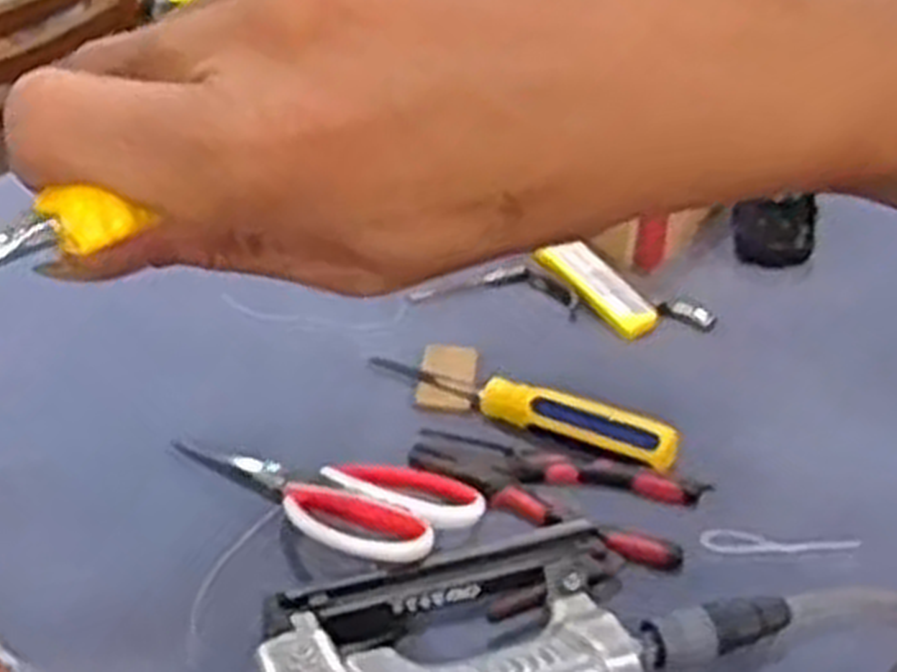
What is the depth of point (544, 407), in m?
0.753
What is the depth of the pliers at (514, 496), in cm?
71.3
